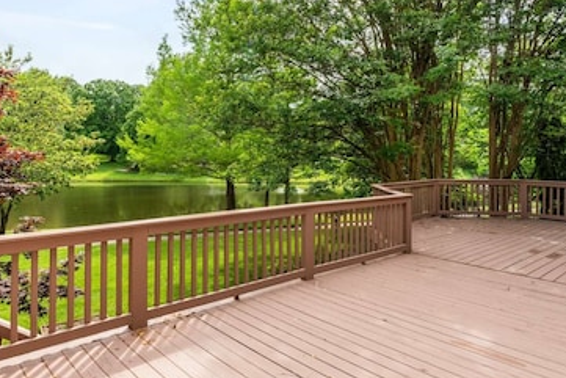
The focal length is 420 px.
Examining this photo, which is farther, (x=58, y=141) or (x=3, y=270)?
(x=58, y=141)

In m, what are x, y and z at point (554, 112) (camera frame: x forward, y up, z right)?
(10.41, 1.84, 6.25)

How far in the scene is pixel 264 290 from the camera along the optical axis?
4.44m

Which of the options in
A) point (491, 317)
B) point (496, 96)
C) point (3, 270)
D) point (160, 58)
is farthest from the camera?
point (160, 58)

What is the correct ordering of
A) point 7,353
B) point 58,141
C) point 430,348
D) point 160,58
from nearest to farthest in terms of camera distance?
point 7,353
point 430,348
point 58,141
point 160,58

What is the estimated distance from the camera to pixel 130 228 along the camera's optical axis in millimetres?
3192

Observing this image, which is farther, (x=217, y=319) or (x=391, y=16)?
(x=391, y=16)

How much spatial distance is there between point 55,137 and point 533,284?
40.6 feet

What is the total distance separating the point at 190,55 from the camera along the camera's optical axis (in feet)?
45.8

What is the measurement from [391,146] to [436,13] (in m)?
3.48

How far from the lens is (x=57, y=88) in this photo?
1326cm

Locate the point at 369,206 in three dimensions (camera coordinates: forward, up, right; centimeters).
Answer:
(568, -21, 110)

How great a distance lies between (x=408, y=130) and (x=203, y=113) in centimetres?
599

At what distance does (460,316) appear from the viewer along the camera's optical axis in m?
3.97

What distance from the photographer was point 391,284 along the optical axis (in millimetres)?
4820

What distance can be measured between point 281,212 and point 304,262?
29.2 inches

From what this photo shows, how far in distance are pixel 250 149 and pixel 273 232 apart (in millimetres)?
8932

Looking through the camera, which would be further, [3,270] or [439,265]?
[3,270]

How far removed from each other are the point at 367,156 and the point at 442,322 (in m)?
8.64

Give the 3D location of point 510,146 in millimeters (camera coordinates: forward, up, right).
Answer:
(11523, 1154, 5819)

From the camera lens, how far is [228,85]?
11.0 metres

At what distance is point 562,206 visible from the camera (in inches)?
382

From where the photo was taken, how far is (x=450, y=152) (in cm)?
1248
